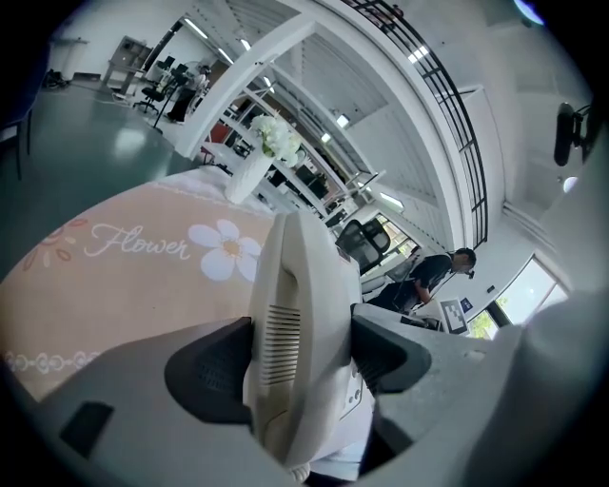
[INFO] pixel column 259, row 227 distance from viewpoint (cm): 43
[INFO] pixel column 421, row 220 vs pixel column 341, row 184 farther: pixel column 421, row 220
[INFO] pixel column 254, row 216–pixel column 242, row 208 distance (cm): 5
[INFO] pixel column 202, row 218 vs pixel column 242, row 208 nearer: pixel column 202, row 218
